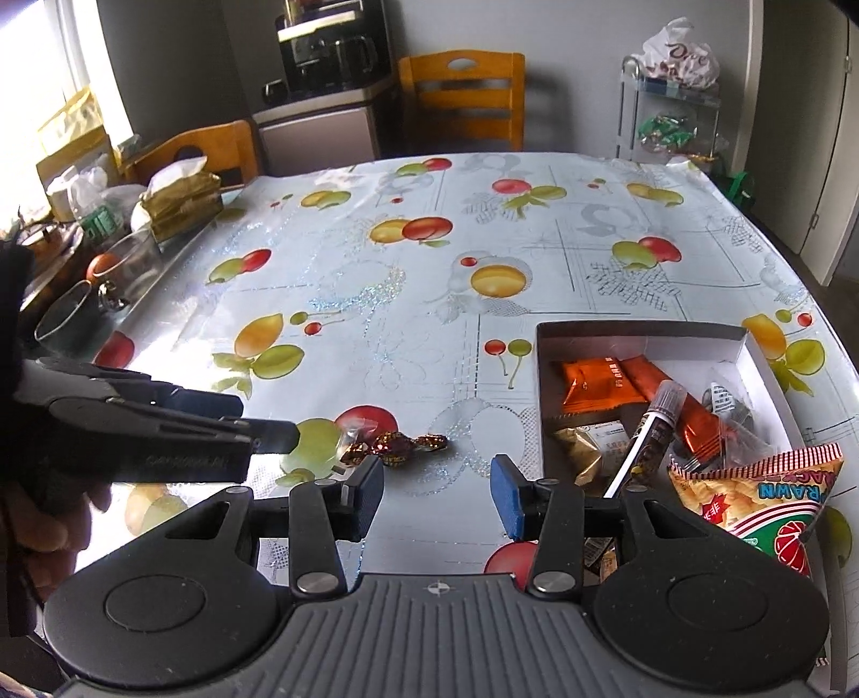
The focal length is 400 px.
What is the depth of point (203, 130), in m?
0.64
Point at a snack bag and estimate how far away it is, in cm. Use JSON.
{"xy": [767, 502], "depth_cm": 13.5}
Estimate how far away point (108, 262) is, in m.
0.45
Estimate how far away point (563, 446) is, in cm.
23.4
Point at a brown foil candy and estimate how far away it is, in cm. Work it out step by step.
Location: (392, 446)
Edge pixels: (347, 449), (441, 449)
Span in the image = 441 − 347 = 94 px
Real span ≈ 6.4 cm
Depth = focal length × real span ÷ span in the image = 400 × 6.4 ÷ 94 = 27.2 cm
